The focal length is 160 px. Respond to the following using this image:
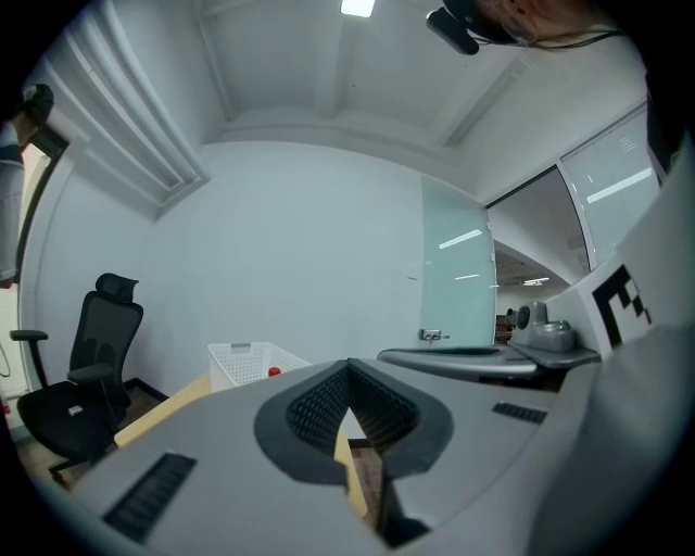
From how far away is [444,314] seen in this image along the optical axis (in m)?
1.203

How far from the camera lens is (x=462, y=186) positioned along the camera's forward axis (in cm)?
169.3

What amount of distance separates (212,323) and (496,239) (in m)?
3.049

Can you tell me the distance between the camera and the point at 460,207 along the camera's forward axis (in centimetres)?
138.6

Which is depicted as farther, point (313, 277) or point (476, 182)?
point (476, 182)

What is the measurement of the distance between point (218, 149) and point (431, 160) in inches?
96.71

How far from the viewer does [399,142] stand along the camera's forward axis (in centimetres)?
164.8

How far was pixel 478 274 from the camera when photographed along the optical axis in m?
1.308

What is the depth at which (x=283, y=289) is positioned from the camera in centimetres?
106.4

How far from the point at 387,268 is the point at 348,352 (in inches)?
26.23

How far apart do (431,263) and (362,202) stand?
0.755 m

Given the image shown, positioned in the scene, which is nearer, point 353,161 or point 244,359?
point 244,359

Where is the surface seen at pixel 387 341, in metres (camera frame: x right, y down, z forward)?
(0.280, 0.456, 1.125)

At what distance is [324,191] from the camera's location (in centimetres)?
122.1

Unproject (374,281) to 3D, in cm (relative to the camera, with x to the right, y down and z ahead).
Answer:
(18.7, 2.4, 117.6)

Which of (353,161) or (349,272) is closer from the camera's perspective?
(349,272)

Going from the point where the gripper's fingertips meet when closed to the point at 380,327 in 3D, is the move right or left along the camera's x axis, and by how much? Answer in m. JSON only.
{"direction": "right", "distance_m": 0.223}

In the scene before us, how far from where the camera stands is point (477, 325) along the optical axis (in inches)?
48.32

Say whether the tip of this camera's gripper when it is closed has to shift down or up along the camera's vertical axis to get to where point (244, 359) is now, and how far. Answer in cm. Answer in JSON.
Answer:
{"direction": "down", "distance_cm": 25.8}

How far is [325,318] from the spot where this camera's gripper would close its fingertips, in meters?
1.009

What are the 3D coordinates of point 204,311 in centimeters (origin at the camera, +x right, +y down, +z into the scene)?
(-102.7, 23.4, 94.1)

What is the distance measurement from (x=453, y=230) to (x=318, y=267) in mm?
1247

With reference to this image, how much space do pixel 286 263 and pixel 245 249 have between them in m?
0.324

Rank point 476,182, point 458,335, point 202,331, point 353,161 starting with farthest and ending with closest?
point 476,182 → point 353,161 → point 458,335 → point 202,331

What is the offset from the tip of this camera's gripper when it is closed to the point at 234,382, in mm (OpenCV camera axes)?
(-264, 181, 177)

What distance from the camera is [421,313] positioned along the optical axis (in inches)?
46.61

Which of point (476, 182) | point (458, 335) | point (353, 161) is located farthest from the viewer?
point (476, 182)
